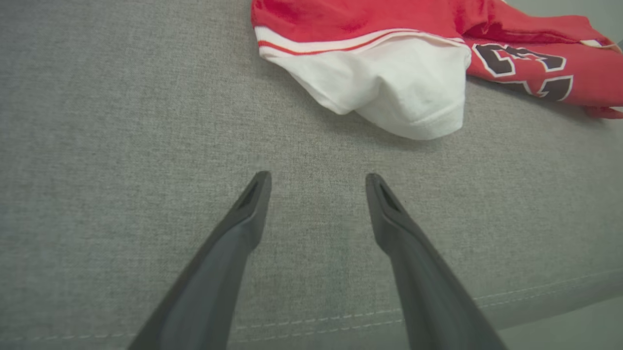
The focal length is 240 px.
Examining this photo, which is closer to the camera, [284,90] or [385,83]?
[385,83]

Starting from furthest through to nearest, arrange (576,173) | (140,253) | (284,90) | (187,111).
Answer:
(576,173) → (284,90) → (187,111) → (140,253)

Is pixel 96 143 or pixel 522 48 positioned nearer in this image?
pixel 96 143

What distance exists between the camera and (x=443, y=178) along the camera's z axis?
0.155 m

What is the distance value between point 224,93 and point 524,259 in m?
0.224

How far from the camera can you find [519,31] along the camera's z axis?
0.687 ft

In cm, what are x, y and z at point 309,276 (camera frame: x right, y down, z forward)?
(-0.1, 5.5, 11.9)

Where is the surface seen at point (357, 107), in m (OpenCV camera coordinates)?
(0.026, -0.034, 0.134)

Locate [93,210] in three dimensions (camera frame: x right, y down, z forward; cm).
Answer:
(-9.7, 2.0, 10.3)

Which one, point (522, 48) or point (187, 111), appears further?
point (522, 48)

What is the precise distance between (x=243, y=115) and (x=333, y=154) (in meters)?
0.056

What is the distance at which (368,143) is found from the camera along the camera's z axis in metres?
0.149

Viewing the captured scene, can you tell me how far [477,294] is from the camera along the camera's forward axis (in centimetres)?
14.2

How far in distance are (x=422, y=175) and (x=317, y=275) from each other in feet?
0.294

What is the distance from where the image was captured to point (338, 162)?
13.9cm

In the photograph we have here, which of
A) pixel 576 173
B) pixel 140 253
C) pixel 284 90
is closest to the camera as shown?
pixel 140 253

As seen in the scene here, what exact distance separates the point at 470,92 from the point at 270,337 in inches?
8.78

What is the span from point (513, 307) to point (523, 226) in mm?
55

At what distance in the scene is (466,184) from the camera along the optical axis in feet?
0.518

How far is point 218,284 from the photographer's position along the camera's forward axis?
62 mm

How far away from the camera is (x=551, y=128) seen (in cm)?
20.6

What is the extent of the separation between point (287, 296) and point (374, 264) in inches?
1.91

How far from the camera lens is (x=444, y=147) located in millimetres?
163
